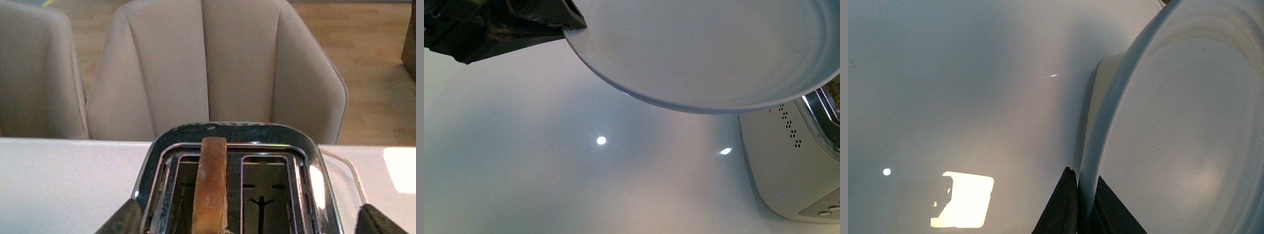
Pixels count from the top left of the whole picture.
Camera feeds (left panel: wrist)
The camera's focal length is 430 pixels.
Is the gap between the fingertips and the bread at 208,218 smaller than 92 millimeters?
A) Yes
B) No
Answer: B
